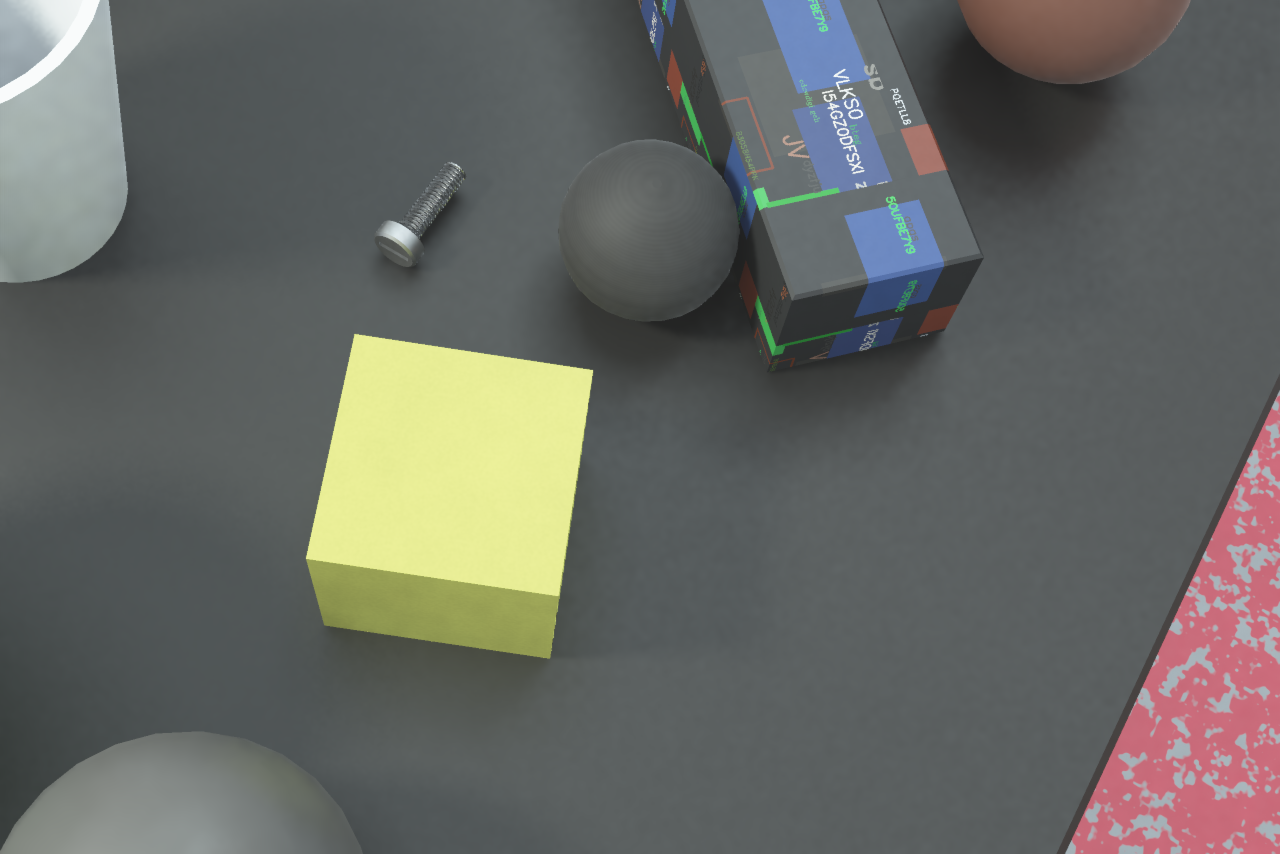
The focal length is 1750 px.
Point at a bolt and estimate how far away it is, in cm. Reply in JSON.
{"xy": [418, 218], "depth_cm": 39.6}
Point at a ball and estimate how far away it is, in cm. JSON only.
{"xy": [648, 230], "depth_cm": 36.6}
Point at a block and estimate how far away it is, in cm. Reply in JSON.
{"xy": [449, 496], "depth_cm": 33.4}
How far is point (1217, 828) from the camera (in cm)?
105.1
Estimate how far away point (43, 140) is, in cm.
33.8
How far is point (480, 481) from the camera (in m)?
0.34
